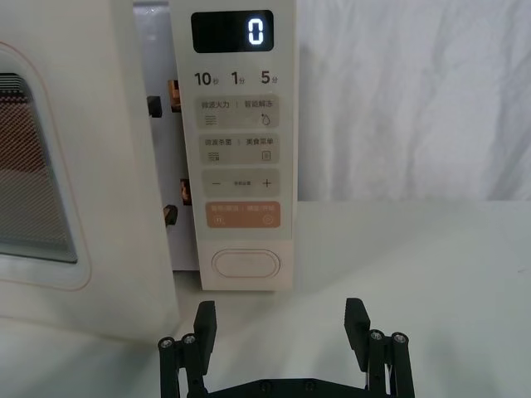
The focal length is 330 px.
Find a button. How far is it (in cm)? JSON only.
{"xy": [231, 263], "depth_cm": 27.6}
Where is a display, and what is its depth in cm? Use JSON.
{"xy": [220, 31], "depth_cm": 20.8}
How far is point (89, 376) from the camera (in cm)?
22.6
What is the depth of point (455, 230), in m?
0.412
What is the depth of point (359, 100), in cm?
52.4
